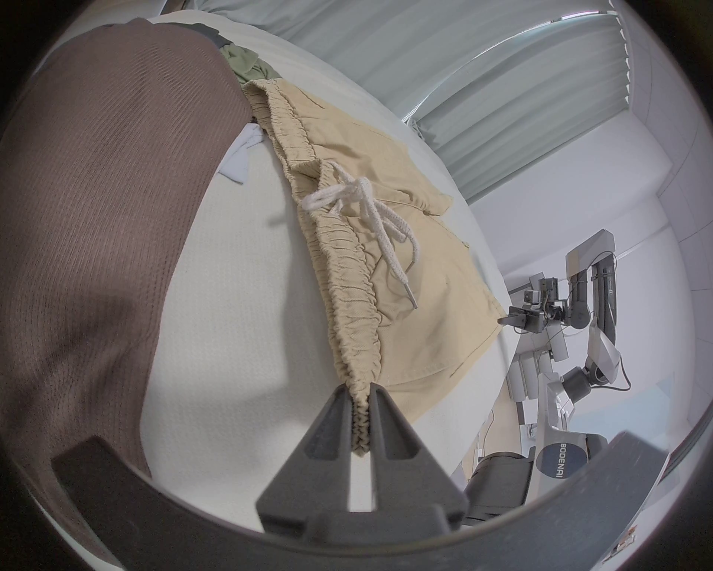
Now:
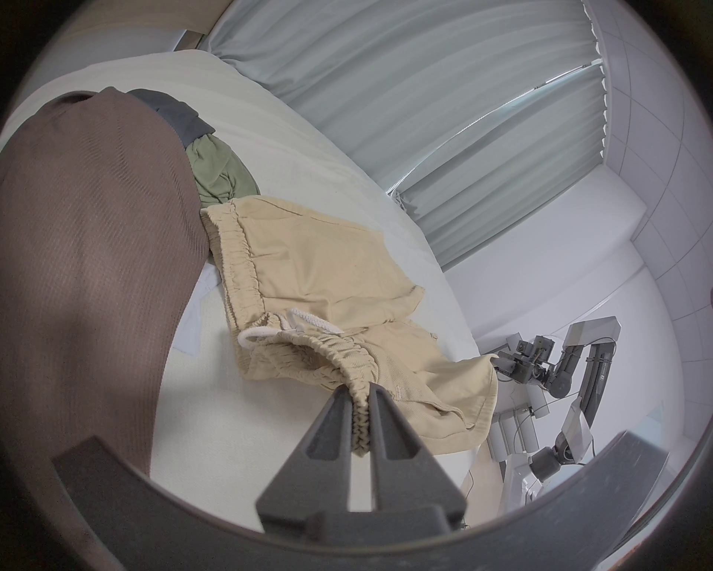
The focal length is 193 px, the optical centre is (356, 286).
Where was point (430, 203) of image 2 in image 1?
[449, 131]
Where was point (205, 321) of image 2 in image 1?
[253, 161]
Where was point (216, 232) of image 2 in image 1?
[261, 97]
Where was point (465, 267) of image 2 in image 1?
[487, 202]
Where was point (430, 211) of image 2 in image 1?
[450, 140]
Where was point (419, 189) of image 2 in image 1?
[437, 116]
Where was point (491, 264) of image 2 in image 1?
[514, 199]
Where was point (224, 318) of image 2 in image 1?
[271, 163]
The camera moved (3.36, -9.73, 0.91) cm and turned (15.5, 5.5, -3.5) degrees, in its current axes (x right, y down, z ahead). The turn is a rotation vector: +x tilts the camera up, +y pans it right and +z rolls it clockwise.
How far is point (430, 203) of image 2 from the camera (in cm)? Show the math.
Same point in image 1: (449, 131)
Lens distortion: too large to triangulate
Depth ≈ 143.4 cm
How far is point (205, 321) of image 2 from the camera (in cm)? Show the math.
Same point in image 1: (253, 161)
Lens distortion: too large to triangulate
Depth ≈ 13.3 cm
